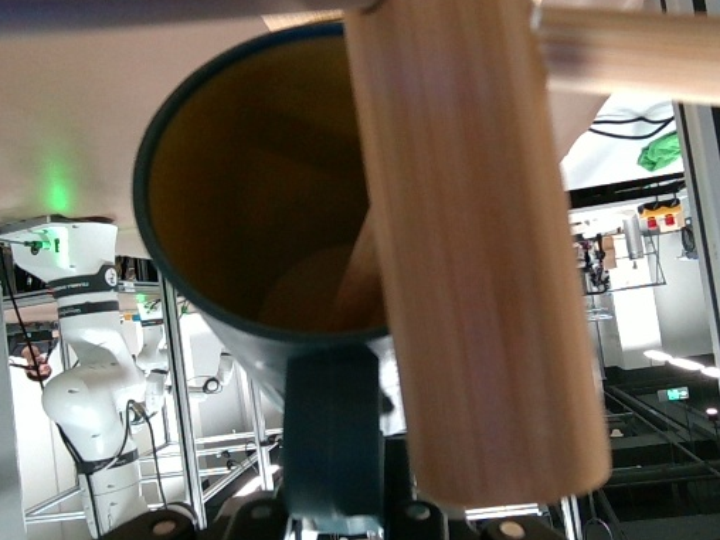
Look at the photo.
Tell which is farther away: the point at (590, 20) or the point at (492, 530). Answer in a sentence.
The point at (492, 530) is further away.
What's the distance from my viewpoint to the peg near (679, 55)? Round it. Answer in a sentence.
It's about 0.06 meters away.
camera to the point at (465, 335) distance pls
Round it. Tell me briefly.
Close to 0.06 meters.
